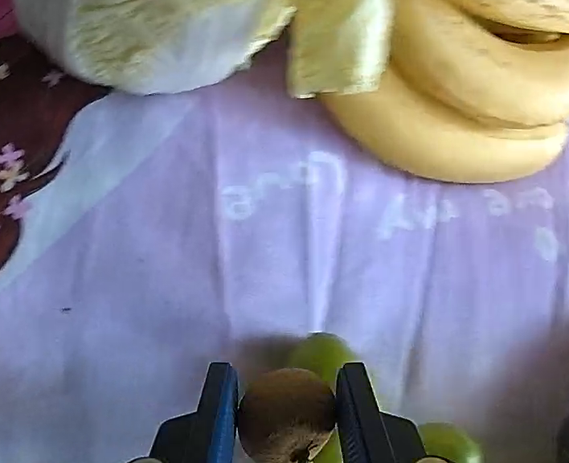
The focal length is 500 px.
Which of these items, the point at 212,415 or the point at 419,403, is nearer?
the point at 212,415

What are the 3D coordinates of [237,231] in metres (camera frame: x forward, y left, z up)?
(0.188, 0.018, 0.000)

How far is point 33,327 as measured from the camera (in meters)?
0.159

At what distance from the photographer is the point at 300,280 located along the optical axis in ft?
0.616

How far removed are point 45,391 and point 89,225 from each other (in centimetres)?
6.4

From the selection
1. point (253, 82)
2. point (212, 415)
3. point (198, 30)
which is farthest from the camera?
point (253, 82)

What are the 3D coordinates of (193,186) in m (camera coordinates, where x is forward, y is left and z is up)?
(0.190, 0.036, 0.018)

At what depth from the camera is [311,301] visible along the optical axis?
18.6cm

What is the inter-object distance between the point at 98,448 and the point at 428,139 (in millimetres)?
178

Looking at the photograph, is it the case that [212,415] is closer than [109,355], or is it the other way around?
[212,415]

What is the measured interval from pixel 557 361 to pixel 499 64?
0.451 feet

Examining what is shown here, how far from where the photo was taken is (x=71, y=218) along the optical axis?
6.90 inches

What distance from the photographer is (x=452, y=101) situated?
189mm

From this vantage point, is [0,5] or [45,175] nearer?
[45,175]

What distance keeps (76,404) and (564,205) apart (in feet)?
0.830

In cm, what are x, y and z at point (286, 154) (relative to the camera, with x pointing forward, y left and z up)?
(20.3, -0.1, 3.2)

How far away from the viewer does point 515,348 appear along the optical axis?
0.200m

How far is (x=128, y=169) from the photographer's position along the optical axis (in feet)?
0.614

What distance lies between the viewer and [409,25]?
6.66 inches

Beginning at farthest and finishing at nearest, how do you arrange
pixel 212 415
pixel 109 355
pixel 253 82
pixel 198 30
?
pixel 253 82
pixel 109 355
pixel 198 30
pixel 212 415

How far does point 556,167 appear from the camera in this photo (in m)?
0.250

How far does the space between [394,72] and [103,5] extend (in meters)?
0.115

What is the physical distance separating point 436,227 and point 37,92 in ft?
0.614
